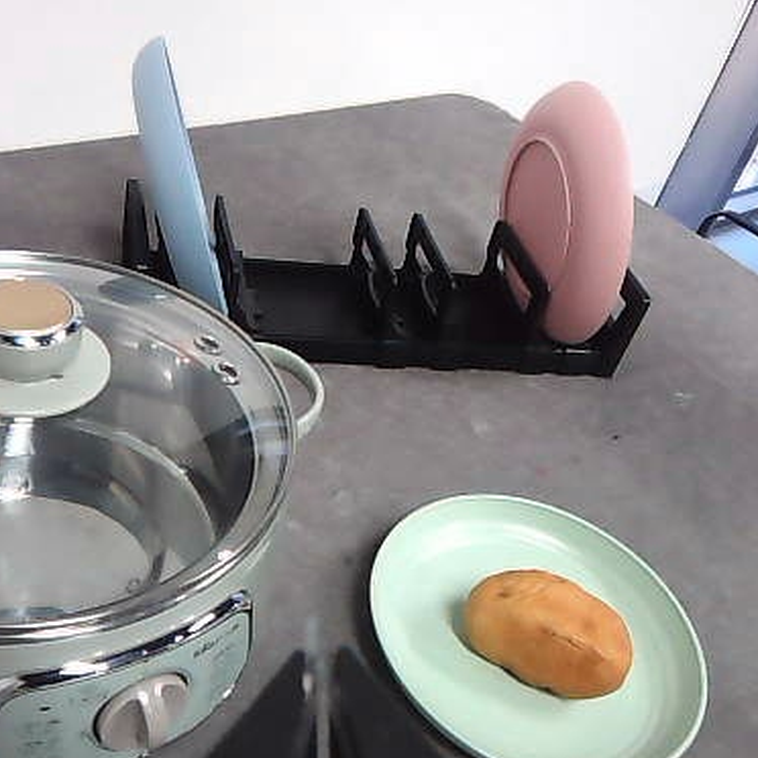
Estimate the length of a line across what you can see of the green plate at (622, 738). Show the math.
Physical size ~ 20.2 cm
Edge pixels: (386, 542), (689, 744)
Apparent size = sqrt((689 - 386)**2 + (744 - 542)**2) = 364 px
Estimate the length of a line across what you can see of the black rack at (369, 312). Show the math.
Physical size ~ 10.7 cm
Edge pixels: (422, 366), (433, 236)
Apparent size = sqrt((433 - 422)**2 + (366 - 236)**2) = 130 px
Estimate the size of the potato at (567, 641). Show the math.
Physical size ~ 9.3 cm
Edge pixels: (471, 593), (626, 670)
Apparent size = sqrt((626 - 471)**2 + (670 - 593)**2) = 173 px
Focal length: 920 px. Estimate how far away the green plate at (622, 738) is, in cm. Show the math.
Depth = focal length * physical size / apparent size = 920 * 20.2 / 364 = 51.1 cm
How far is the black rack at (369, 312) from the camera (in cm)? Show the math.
Depth = focal length * physical size / apparent size = 920 * 10.7 / 130 = 75.7 cm
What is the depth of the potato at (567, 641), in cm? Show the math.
Depth = focal length * physical size / apparent size = 920 * 9.3 / 173 = 49.5 cm
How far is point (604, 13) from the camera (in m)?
1.348
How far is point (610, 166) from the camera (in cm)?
64.2
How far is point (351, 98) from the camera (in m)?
1.116
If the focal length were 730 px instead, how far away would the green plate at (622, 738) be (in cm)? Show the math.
Depth = focal length * physical size / apparent size = 730 * 20.2 / 364 = 40.5 cm
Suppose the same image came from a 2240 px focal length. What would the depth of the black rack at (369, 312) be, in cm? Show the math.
Depth = focal length * physical size / apparent size = 2240 * 10.7 / 130 = 184.4 cm
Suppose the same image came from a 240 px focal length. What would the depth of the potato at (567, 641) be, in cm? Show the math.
Depth = focal length * physical size / apparent size = 240 * 9.3 / 173 = 12.9 cm
